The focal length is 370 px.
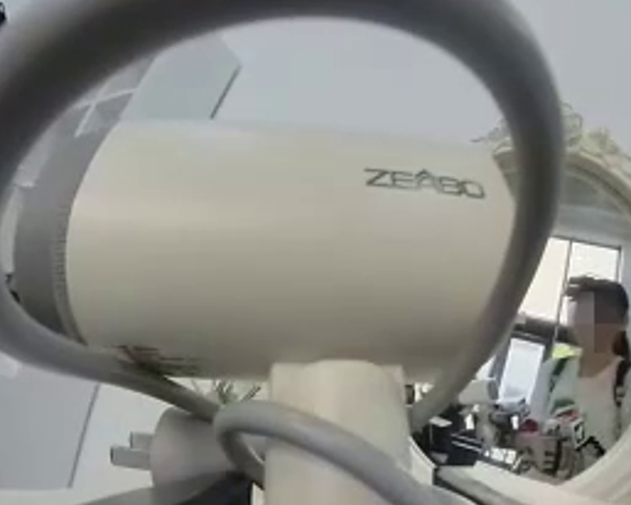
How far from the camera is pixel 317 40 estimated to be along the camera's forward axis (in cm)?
107.9

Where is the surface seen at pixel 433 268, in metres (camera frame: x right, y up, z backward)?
(0.030, -0.004, -0.090)

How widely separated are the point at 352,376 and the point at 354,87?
3.095 ft

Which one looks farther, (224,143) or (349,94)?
(349,94)

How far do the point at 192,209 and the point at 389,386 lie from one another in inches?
2.66

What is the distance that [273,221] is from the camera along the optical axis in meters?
0.09

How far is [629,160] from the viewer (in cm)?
48.9

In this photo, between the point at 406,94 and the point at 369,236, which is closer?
the point at 369,236

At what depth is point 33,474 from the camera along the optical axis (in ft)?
2.59

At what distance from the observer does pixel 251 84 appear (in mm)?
1148

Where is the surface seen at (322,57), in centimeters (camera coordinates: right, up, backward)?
(1.7, 57.4, -102.8)

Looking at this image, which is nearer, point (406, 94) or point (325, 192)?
point (325, 192)

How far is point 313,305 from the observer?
8.7cm

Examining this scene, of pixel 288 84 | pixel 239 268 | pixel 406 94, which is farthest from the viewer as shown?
pixel 288 84

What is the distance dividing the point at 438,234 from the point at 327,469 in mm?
65

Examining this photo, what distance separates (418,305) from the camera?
0.290ft

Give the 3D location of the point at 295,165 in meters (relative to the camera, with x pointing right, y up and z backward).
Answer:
(-0.005, 0.023, -0.096)

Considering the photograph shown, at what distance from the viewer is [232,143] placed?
0.327 feet

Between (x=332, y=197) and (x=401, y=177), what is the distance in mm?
20

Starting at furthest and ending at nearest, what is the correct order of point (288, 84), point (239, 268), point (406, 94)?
point (288, 84) → point (406, 94) → point (239, 268)

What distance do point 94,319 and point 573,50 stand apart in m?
0.92

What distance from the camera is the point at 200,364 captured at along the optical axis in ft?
0.32

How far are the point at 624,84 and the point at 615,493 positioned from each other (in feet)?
2.31
